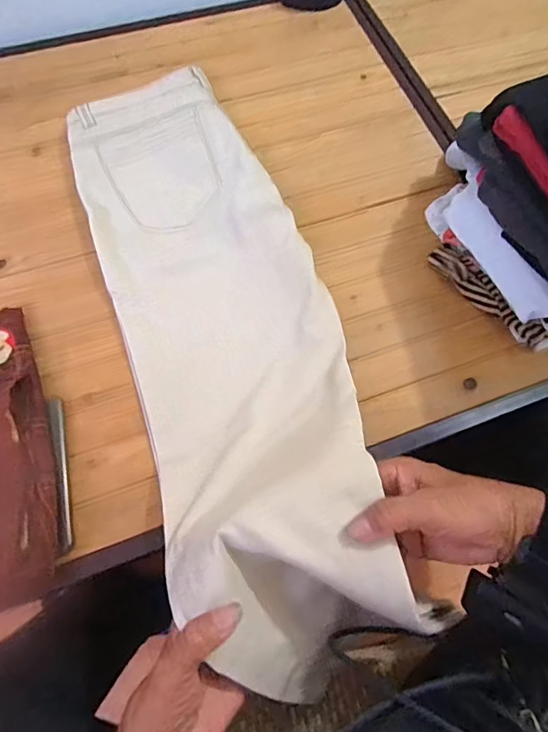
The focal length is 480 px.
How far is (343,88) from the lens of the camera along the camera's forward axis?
0.73m

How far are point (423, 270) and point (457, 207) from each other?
85mm

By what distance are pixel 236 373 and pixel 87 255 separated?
24.9 centimetres

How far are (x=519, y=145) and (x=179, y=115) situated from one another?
44.8 centimetres

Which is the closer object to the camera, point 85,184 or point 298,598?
point 298,598

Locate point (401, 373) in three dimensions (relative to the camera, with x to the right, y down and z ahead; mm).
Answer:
(146, 8, 549)

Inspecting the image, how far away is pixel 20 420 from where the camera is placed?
50.6 centimetres

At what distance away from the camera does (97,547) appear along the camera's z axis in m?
0.49

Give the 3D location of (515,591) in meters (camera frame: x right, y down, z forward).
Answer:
(0.181, 0.169, 0.365)

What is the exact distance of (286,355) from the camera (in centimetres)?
54.2

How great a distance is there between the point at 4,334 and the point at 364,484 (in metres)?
0.44

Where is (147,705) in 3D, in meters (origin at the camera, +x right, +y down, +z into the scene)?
(-0.084, 0.225, 0.335)

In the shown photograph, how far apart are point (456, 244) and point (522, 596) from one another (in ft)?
1.29

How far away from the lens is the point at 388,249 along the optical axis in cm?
61.5

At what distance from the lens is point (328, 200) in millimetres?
649

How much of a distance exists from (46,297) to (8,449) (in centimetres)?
19.7

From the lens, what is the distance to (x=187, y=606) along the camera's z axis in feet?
1.22

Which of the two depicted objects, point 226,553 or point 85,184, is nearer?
point 226,553

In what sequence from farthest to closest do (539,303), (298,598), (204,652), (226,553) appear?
(539,303) > (298,598) > (226,553) > (204,652)

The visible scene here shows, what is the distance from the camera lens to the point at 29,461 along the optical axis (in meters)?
0.49

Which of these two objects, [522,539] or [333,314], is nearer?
[522,539]

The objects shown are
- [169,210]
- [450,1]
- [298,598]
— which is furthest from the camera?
[450,1]

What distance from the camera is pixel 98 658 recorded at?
1.680 feet
